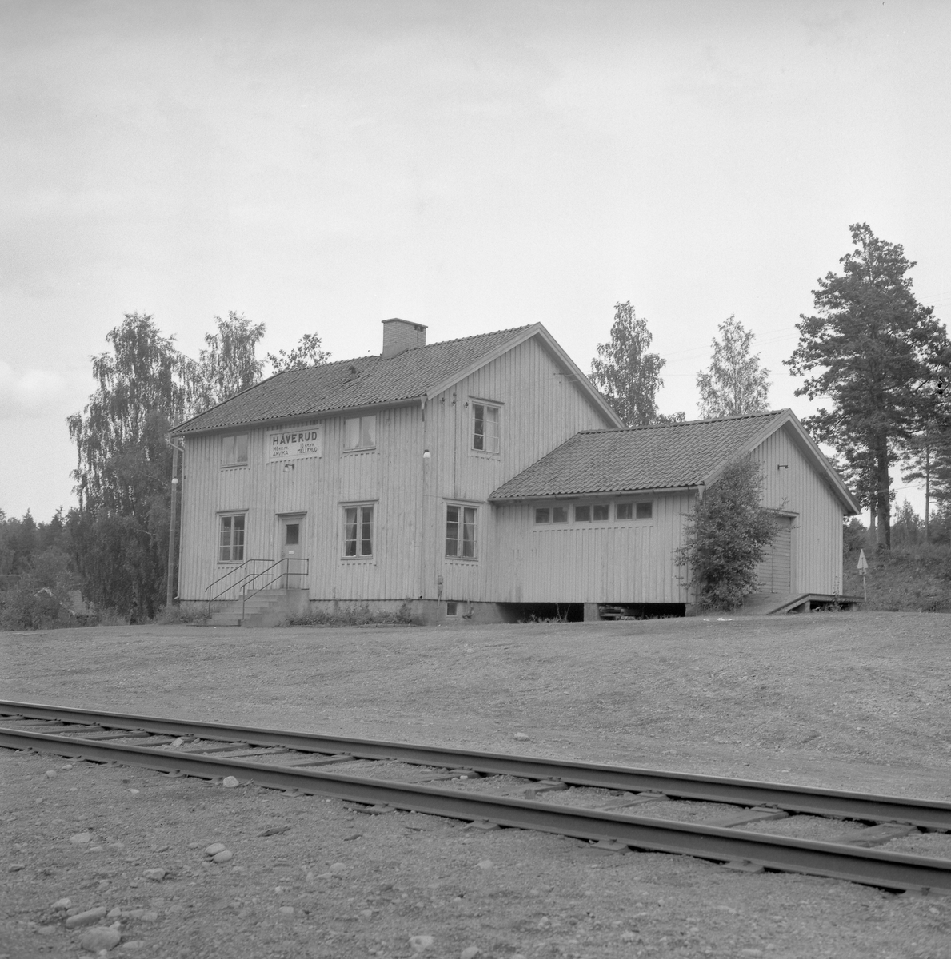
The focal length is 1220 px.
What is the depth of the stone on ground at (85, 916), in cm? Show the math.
Edge pixels: (64, 925), (106, 911)
Physical span ≈ 20.4 cm
Span in the image = sqrt((106 - 64)^2 + (925 - 911)^2) = 44 px
Depth = focal length * physical span / span in the image = 1220 * 20.4 / 44 = 565.6 cm
